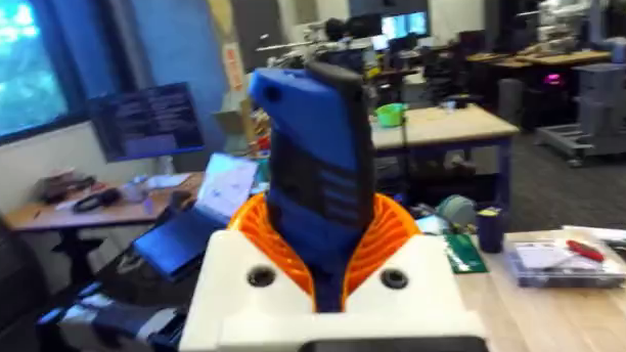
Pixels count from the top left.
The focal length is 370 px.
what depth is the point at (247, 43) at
About 5.11m.
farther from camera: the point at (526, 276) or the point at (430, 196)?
The point at (430, 196).
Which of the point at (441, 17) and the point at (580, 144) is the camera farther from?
The point at (441, 17).
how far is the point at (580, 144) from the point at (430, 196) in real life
About 2.26m.
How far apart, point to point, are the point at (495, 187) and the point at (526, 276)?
About 1.62m.
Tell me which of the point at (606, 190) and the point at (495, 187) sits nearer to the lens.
The point at (495, 187).
